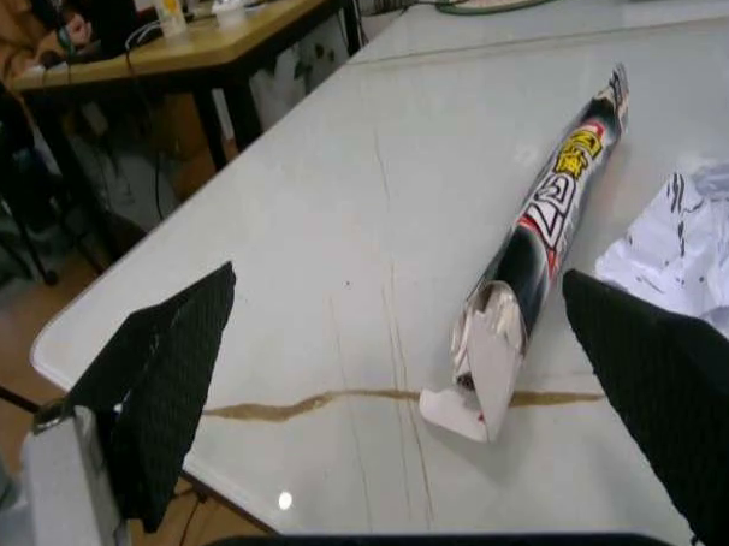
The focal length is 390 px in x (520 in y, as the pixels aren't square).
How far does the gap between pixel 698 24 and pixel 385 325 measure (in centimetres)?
37.6

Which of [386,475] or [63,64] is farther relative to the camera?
[63,64]

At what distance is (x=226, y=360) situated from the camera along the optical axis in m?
0.183

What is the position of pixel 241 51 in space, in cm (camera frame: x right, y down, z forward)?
(-29.8, -40.4, 93.6)

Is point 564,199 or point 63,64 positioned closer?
point 564,199

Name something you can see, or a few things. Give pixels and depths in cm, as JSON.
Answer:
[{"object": "rolled black wrapper", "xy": [540, 241], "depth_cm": 14.9}]

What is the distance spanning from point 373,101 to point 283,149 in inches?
3.80

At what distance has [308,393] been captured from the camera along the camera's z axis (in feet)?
0.530

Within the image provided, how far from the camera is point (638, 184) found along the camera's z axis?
0.211 m

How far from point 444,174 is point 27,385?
6.104 feet

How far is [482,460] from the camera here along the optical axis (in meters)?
0.130

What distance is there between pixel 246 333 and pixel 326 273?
4.9cm

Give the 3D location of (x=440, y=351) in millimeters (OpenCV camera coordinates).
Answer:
(32, 25, 163)

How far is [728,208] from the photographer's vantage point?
6.11 inches

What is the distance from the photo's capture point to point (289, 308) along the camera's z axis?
0.199 m

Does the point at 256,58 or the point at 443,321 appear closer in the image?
the point at 443,321

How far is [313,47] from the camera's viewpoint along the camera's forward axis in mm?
2336

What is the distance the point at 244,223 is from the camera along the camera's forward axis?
0.267 m
